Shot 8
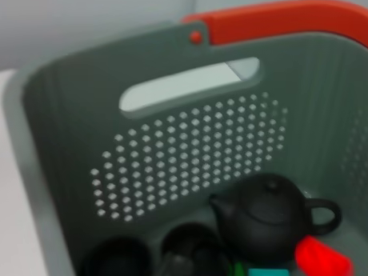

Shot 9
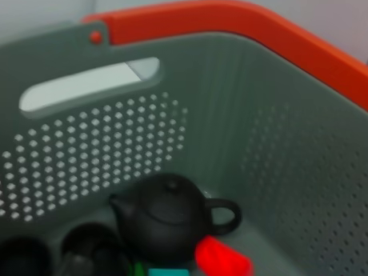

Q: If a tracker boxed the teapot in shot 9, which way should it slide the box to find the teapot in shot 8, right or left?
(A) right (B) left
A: A
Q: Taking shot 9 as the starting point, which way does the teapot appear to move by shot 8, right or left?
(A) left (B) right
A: B
